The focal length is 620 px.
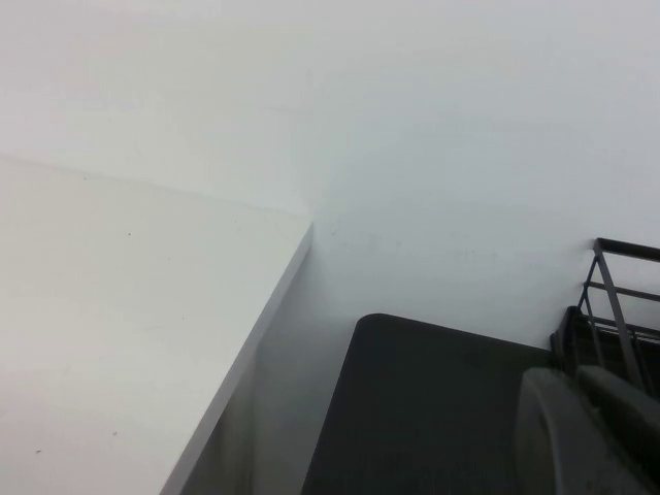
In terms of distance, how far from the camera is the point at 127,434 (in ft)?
1.492

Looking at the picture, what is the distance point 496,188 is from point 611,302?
176 mm

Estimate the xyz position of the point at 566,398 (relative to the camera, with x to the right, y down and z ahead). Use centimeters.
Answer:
(3.7, 2.2, 9.6)

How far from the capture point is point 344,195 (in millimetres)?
744

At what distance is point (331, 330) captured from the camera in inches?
33.30

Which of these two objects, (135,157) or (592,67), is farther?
(135,157)

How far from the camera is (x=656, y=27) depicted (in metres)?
0.574

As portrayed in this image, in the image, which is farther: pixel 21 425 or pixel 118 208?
pixel 118 208

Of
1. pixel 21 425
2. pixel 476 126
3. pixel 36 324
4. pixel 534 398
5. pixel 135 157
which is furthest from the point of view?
pixel 135 157

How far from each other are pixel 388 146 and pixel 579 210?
0.717 ft

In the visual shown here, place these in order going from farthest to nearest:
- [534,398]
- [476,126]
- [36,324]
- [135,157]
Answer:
[135,157] > [476,126] > [36,324] > [534,398]

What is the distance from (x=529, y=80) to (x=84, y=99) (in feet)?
1.685

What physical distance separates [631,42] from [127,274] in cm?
53.6

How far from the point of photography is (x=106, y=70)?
73.2 centimetres

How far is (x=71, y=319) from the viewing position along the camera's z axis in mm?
563

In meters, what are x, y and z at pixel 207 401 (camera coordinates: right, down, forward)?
(-0.093, 0.115, 0.492)

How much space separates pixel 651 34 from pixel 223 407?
51.2cm

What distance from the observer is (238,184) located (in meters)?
0.772

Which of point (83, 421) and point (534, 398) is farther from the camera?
point (83, 421)

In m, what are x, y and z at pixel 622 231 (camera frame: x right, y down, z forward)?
(0.321, -0.027, 0.681)

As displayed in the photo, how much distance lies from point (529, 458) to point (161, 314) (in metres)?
0.513

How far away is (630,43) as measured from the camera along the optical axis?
23.08 inches

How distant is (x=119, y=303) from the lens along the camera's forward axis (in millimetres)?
590
